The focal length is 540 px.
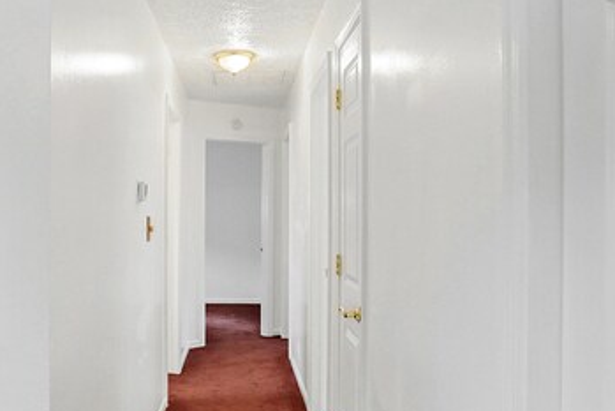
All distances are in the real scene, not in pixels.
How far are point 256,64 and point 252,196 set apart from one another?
391cm

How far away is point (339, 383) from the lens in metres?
2.68

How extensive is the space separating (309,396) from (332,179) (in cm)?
163

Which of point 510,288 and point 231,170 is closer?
point 510,288

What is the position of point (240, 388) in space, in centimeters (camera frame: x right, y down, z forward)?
(-52, 139, 404)

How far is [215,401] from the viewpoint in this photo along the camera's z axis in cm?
375

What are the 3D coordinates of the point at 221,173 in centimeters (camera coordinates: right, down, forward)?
(-129, -46, 777)

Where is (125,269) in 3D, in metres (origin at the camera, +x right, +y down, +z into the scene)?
(-0.83, 0.29, 2.37)

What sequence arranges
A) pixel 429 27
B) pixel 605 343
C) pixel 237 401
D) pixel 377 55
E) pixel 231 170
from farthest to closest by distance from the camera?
pixel 231 170
pixel 237 401
pixel 377 55
pixel 429 27
pixel 605 343

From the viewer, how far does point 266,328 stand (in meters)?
5.81

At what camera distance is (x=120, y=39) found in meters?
2.22

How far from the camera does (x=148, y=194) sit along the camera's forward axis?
9.83 feet

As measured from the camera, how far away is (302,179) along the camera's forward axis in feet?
13.1

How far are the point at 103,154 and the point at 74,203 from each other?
0.39m

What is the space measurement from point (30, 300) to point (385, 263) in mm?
1076

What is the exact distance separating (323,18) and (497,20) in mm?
2162

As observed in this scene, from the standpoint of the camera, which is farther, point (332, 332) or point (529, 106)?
point (332, 332)

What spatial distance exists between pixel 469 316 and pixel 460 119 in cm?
42

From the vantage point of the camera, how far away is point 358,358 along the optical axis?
2.11 metres

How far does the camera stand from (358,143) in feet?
7.30

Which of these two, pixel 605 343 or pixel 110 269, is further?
pixel 110 269

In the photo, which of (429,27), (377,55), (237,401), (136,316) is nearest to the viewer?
(429,27)

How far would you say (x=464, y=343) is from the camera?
3.89ft
